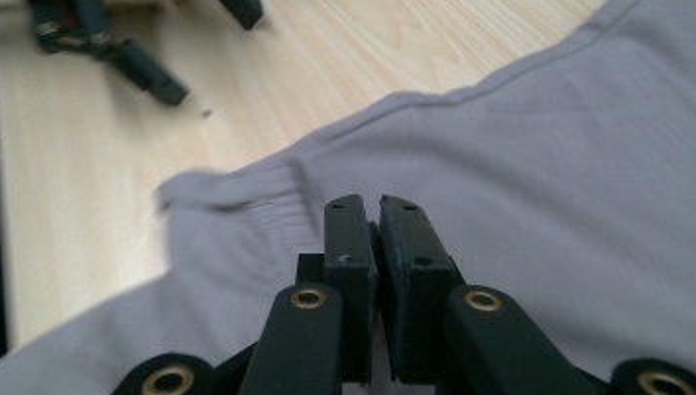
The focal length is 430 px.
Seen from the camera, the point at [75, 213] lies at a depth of 8.1 inches.
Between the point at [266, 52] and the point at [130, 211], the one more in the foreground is the point at [130, 211].
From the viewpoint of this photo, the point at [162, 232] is 7.8 inches away.
